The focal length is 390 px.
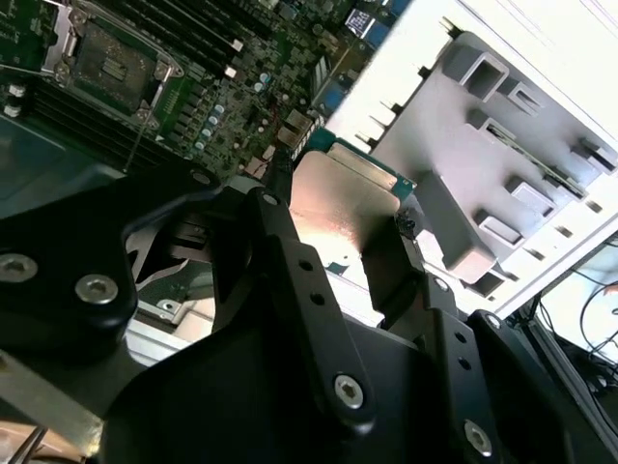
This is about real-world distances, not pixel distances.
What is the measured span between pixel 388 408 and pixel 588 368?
2205mm

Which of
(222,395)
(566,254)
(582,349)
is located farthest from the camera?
(582,349)

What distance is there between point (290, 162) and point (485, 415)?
9.6 cm

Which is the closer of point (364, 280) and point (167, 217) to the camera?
point (167, 217)

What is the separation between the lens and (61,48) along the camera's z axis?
1.022ft

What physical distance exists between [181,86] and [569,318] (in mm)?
1705

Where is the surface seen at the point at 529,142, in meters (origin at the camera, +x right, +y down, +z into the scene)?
(0.221, -0.087, 0.378)

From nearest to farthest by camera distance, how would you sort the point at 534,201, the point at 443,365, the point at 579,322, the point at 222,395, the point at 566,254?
the point at 222,395
the point at 443,365
the point at 534,201
the point at 566,254
the point at 579,322

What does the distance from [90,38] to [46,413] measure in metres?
0.342

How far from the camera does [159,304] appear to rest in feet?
0.901

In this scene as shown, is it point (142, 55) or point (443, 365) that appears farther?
point (142, 55)

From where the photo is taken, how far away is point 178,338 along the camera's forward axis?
290 mm

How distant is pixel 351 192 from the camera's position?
0.142 metres

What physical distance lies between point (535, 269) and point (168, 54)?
18.59 inches

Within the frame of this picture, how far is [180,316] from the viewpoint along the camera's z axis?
0.921ft

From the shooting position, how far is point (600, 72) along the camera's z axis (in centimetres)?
34.8

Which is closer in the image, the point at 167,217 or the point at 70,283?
the point at 70,283

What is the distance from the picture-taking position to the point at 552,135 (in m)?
0.374

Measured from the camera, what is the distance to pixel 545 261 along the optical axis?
468mm

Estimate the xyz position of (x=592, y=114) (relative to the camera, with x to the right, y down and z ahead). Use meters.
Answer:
(0.277, -0.112, 0.368)

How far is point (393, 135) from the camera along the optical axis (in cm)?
37.6

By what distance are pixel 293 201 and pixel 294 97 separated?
8.73 inches

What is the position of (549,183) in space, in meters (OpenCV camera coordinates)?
(0.249, -0.048, 0.389)
